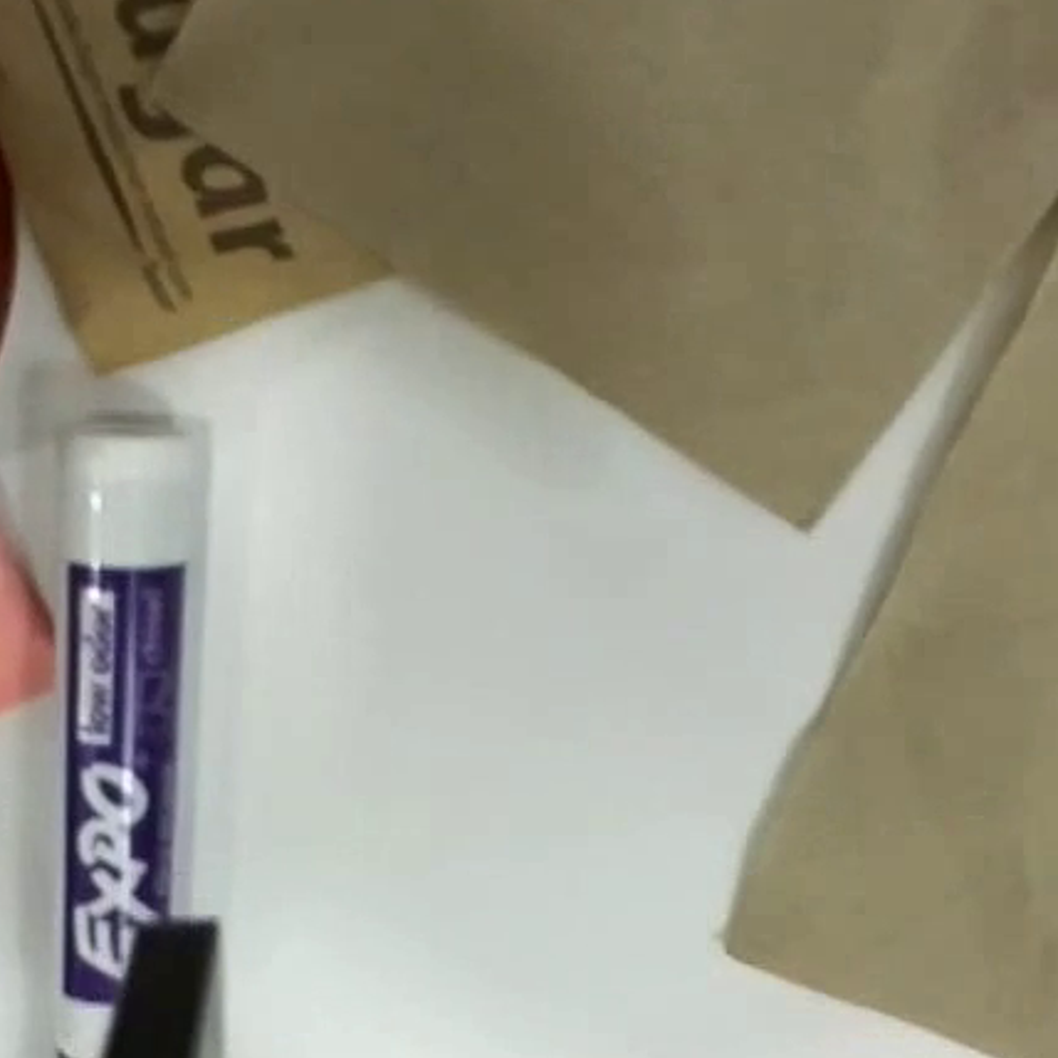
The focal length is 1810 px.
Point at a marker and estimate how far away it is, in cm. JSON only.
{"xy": [137, 458], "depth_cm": 24.9}
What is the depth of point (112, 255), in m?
0.24
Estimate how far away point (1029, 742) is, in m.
0.26
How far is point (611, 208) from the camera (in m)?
0.24
